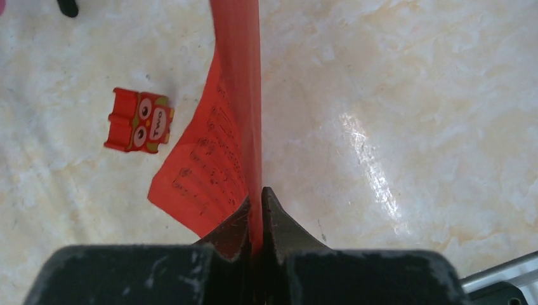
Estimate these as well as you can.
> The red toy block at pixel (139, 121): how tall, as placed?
~2.7 in
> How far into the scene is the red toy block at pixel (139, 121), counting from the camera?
~8.6 in
